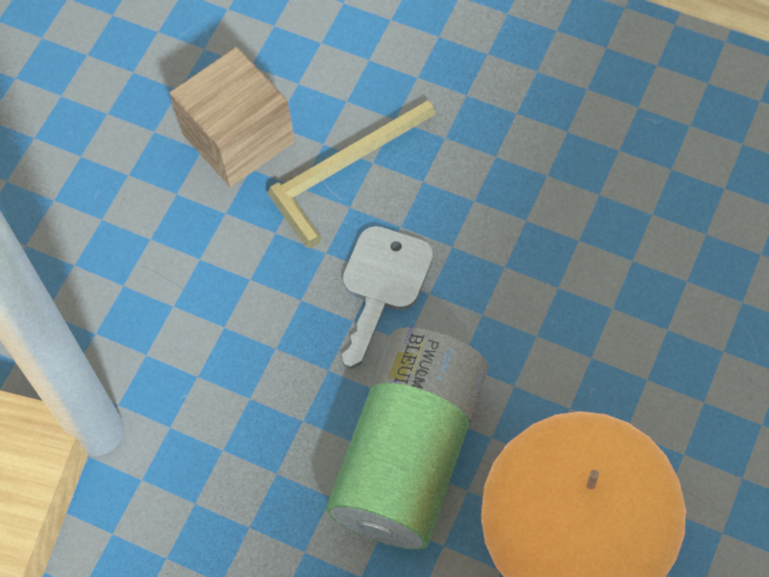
lens-to-block at (233, 116) distance	488 mm.
depth at the battery at (408, 439)	433 mm.
point (458, 362) / the block at (233, 116) distance	118 mm.
sensor-to-point (336, 483) distance	438 mm.
